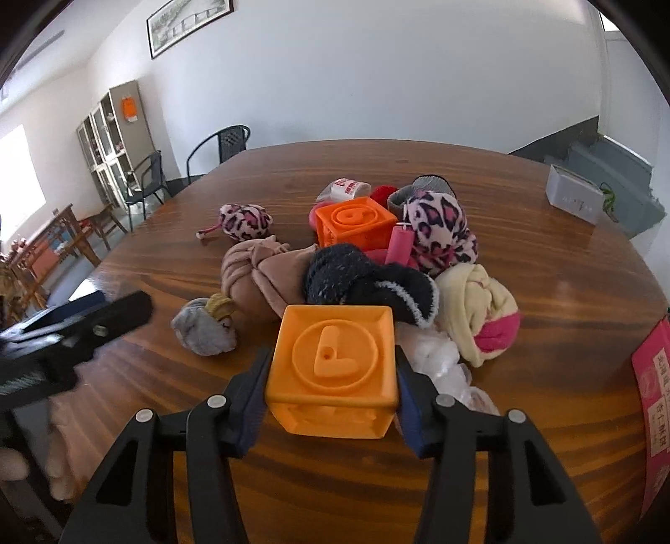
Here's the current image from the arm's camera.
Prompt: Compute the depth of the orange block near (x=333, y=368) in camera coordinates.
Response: Roughly 98 mm

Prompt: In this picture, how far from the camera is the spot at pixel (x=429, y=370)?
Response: Roughly 115 mm

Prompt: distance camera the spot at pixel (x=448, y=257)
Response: Roughly 161 mm

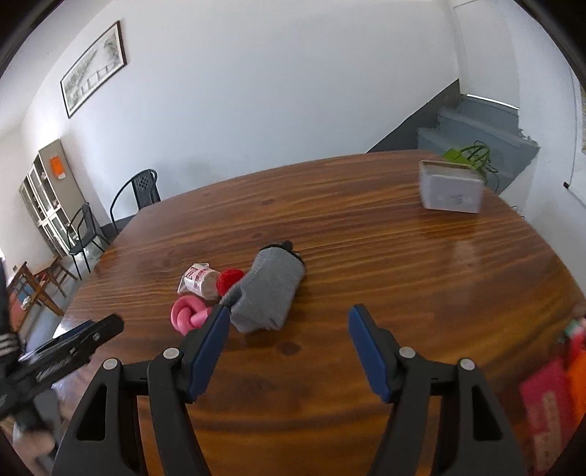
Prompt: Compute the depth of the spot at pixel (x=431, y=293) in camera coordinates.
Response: Roughly 201 mm

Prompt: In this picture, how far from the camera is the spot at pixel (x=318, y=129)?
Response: Roughly 1530 mm

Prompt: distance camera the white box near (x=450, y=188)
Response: Roughly 272 mm

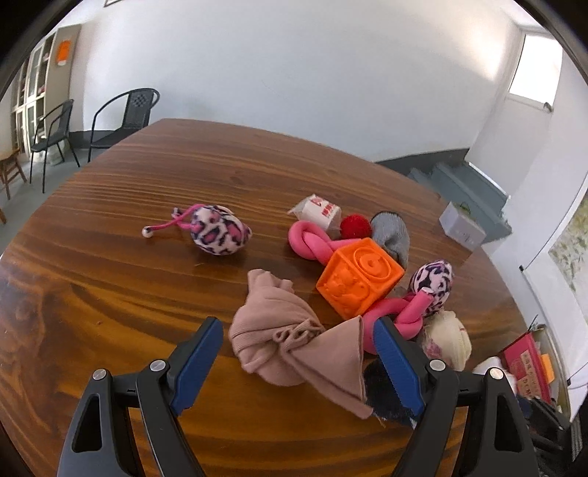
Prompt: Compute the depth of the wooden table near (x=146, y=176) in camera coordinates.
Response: Roughly 269 mm

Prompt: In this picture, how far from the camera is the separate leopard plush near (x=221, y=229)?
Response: Roughly 184 mm

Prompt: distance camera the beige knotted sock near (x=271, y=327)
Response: Roughly 131 mm

